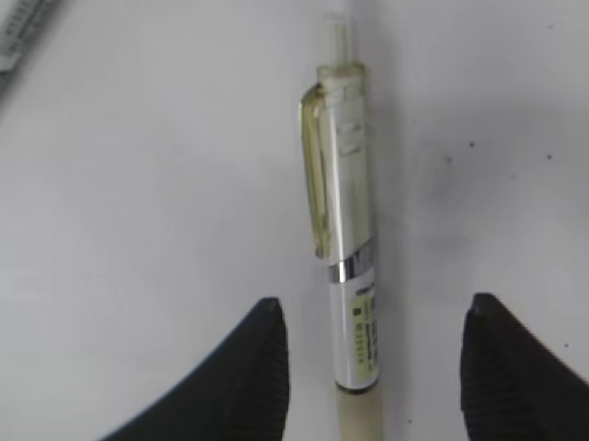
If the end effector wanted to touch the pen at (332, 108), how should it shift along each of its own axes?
left by 8 mm / up by 37 mm / forward by 24 mm
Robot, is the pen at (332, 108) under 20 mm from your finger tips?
no
